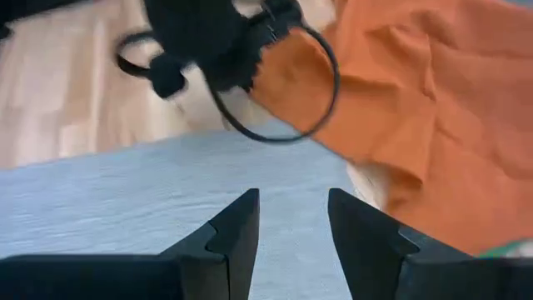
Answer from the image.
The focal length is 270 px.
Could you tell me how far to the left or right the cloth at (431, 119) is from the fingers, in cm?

18.3cm right, more or less.

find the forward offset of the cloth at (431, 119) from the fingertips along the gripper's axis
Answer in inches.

Around 8.5in forward.

